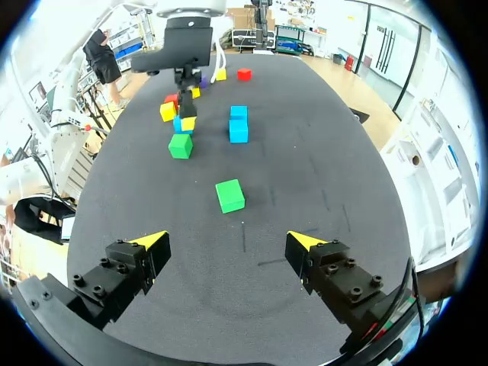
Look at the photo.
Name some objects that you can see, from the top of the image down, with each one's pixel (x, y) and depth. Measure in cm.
red cube: [245, 75], 39.9 cm
yellow cube: [221, 75], 41.0 cm
yellow cube: [196, 91], 35.9 cm
blue cube: [236, 112], 28.2 cm
yellow cube: [168, 113], 31.0 cm
yellow cube: [188, 123], 22.2 cm
blue cube: [177, 125], 26.8 cm
blue cube: [239, 130], 25.7 cm
green cube: [181, 146], 24.1 cm
green cube: [231, 197], 19.3 cm

